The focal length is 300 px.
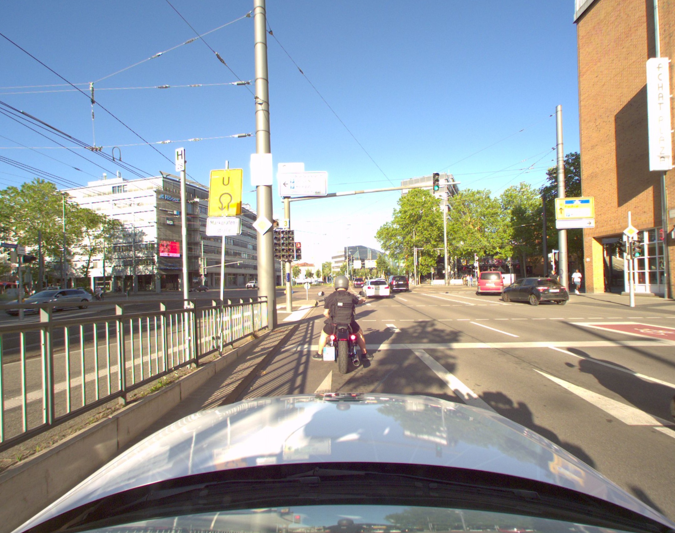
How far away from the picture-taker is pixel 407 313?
13045mm

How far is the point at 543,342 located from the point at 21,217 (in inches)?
2747

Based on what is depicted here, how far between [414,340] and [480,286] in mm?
18900

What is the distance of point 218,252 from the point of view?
79.6 meters

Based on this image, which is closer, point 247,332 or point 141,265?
point 247,332

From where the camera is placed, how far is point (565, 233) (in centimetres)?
3298

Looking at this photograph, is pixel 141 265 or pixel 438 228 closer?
pixel 438 228

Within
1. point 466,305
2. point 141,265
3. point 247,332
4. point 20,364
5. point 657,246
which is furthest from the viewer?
point 141,265

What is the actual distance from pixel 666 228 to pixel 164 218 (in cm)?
7407

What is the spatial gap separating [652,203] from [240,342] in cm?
2297

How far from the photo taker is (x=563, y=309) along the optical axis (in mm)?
14068

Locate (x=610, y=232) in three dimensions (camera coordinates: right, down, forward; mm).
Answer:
(17587, -2147, 19717)

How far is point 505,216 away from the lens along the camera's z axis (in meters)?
62.7

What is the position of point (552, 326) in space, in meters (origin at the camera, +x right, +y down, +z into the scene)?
(6.58, 1.82, 9.27)

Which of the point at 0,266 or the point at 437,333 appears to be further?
the point at 0,266

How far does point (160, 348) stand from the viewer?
11.1ft

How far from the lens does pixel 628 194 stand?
18529 millimetres

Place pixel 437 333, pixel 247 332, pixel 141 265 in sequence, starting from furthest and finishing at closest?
1. pixel 141 265
2. pixel 437 333
3. pixel 247 332

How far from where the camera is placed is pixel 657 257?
20780 mm

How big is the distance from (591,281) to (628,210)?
512cm

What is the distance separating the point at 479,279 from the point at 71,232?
198ft

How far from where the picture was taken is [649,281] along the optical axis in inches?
688

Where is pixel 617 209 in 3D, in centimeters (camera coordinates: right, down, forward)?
(1754, -350, 1927)
